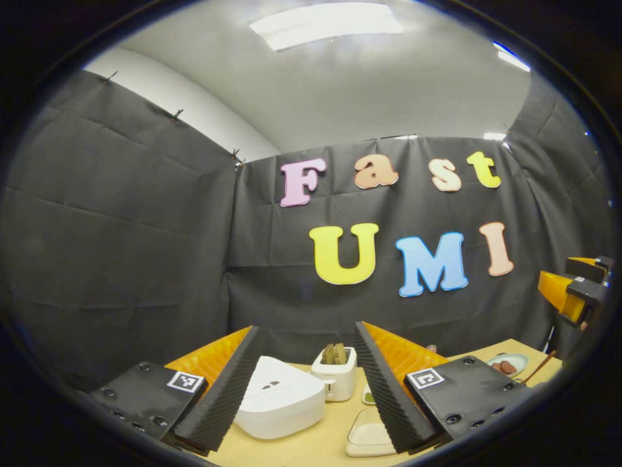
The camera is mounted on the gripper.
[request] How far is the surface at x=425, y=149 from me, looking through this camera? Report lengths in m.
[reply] About 1.020 meters.
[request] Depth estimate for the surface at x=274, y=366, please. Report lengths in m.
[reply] About 0.529 meters.
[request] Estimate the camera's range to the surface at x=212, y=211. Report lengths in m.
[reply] About 1.157 meters.
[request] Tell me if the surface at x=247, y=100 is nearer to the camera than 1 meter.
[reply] No.
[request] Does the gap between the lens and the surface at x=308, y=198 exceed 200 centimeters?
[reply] No.
